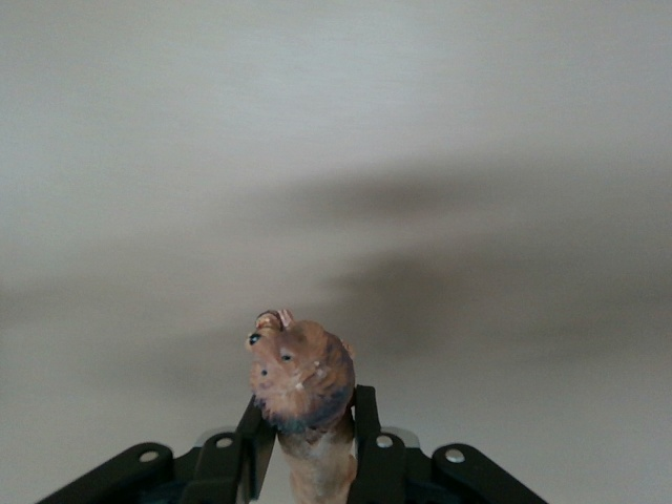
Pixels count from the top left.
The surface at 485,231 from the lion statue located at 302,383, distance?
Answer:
The surface at 485,231 and the lion statue located at 302,383 are 17.7cm apart.
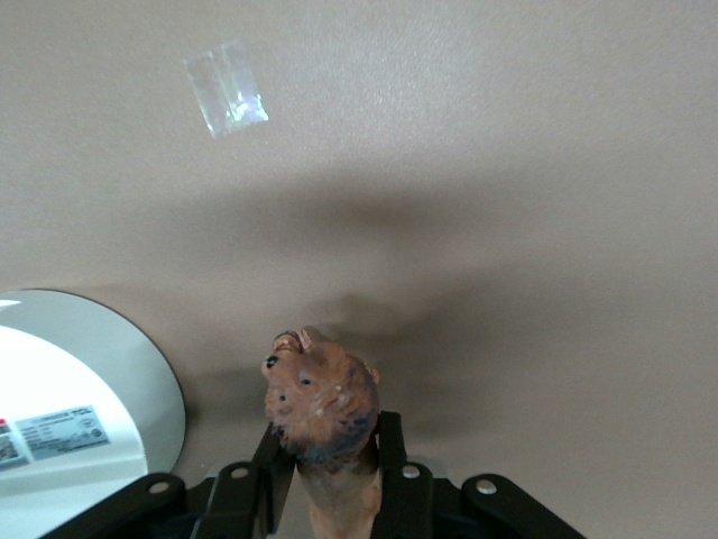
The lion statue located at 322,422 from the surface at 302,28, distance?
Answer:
The lion statue located at 322,422 and the surface at 302,28 are 13.6cm apart.
